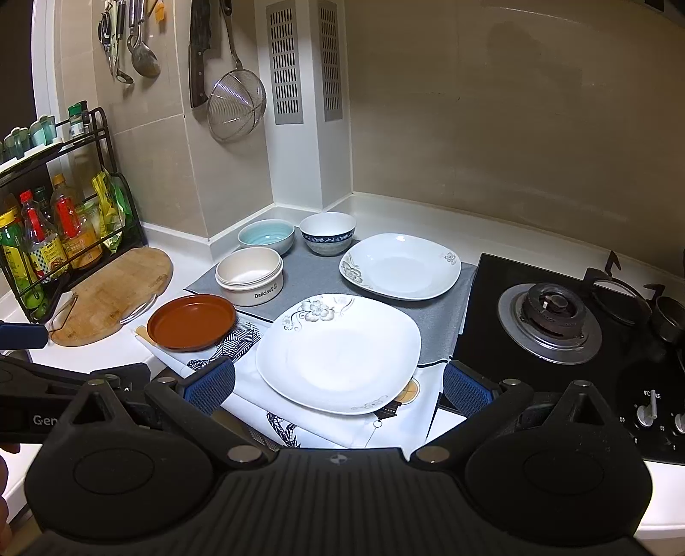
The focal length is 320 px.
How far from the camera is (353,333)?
0.477 m

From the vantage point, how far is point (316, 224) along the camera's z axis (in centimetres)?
69.9

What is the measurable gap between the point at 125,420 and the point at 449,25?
2.573 feet

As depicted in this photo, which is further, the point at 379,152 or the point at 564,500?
the point at 379,152

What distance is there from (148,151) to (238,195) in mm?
255

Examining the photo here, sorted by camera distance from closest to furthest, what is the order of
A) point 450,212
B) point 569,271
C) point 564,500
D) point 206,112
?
point 564,500, point 206,112, point 569,271, point 450,212

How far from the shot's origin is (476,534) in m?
0.035

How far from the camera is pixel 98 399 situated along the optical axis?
7.1cm

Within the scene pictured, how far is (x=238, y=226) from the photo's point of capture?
706mm

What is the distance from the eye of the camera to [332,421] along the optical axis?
1.168 ft

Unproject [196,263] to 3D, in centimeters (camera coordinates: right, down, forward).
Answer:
(-33.1, -5.9, 68.2)

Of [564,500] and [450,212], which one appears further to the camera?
[450,212]

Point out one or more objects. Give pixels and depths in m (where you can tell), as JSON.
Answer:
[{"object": "large white flowered plate", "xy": [338, 351], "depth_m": 0.449}, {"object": "light blue bowl", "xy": [266, 235]}, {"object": "gas stove", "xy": [552, 325], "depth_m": 0.419}, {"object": "red-brown round plate", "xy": [192, 317], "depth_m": 0.505}, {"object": "blue band", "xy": [328, 233]}]

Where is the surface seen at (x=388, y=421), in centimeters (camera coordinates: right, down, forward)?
(5.5, 15.5, 35.2)

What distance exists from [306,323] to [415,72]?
590mm

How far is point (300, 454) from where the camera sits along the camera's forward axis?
57 millimetres

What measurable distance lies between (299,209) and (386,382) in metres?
0.519

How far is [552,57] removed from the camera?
0.416 m
